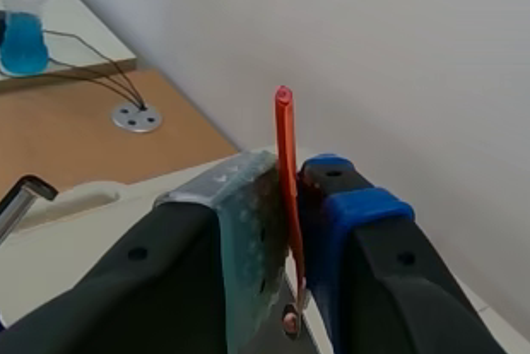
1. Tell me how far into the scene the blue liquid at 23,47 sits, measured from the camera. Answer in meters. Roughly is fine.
1.01 m.
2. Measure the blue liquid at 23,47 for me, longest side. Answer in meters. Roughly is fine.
0.09 m.
